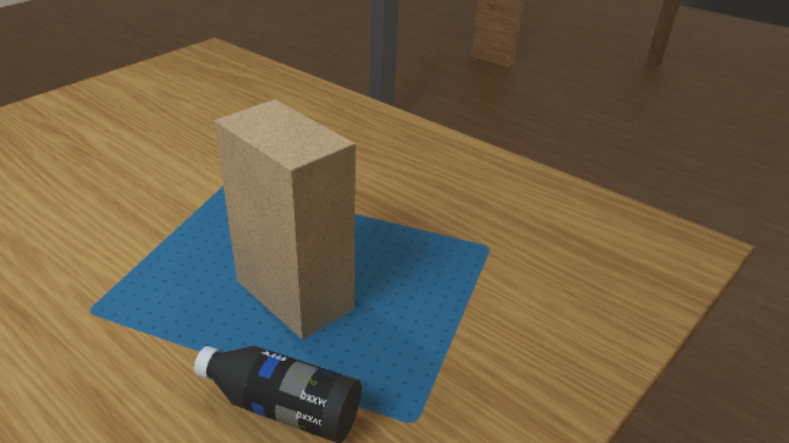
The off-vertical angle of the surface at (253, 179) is 0 degrees.
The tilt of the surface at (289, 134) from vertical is 90 degrees.
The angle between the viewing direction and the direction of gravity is 55 degrees.
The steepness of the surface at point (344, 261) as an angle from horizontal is 90 degrees.
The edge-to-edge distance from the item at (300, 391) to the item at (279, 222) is 5.8 cm.
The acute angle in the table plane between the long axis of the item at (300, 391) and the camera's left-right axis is 20 degrees.
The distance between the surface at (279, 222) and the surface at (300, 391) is 16.1 cm.
